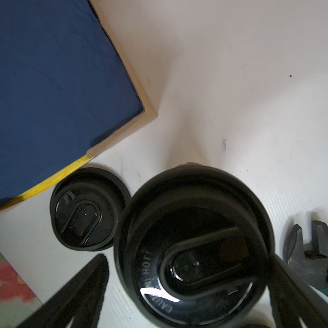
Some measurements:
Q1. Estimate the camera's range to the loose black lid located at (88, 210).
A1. Approx. 7.7 inches

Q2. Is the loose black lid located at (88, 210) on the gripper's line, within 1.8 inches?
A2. No

